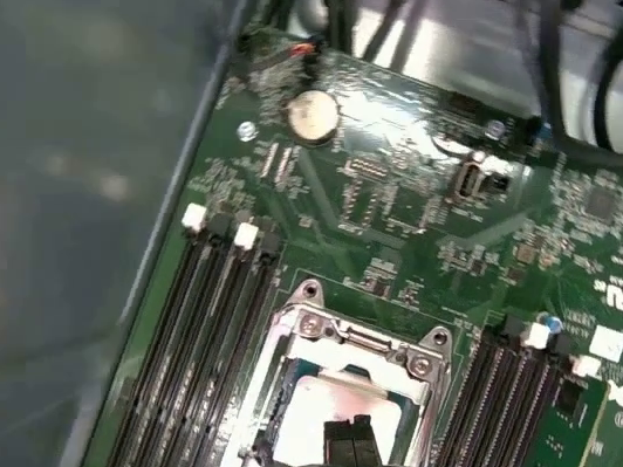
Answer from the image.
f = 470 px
Operator: From the spot at column 89, row 203, how far is the spot at column 82, row 14?
A. 17 cm B. 5 cm C. 11 cm D. 8 cm
Robot: B
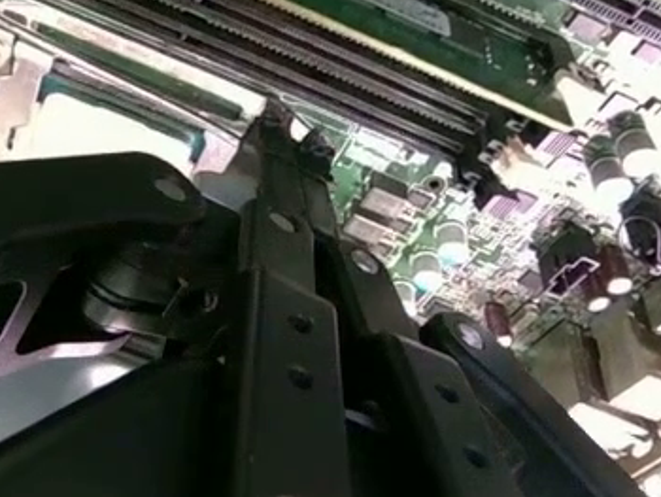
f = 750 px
Operator: From the spot at column 42, row 106, how far is the spot at column 527, row 246?
A. 8 cm B. 13 cm C. 21 cm D. 5 cm
Robot: B
